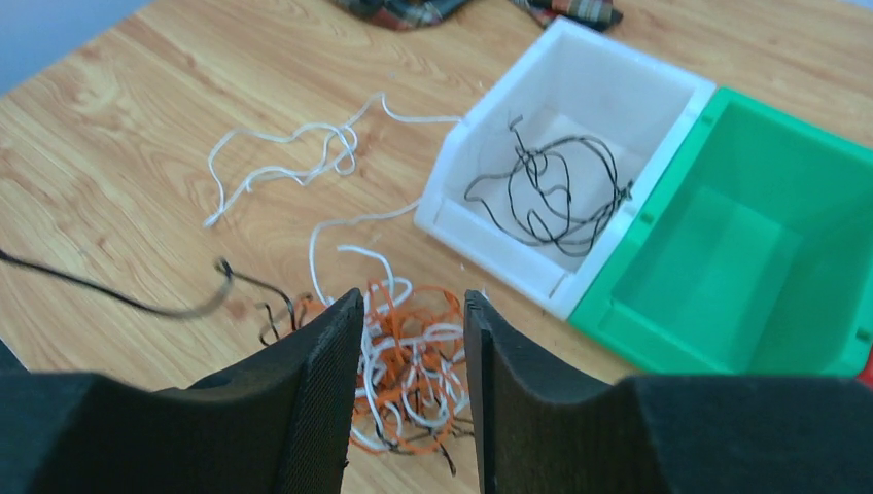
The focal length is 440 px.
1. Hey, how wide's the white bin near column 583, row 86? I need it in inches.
Best guess: 4.7 in.
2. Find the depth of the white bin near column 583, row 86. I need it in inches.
Looks like 13.5 in.
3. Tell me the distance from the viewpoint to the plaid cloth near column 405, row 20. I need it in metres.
Close to 0.432 m.
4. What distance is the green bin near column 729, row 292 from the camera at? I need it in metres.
Somewhere near 0.304 m.
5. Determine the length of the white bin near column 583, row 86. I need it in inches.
It comes to about 7.3 in.
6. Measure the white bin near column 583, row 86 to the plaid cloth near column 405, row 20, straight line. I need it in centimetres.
Looks like 19.5 cm.
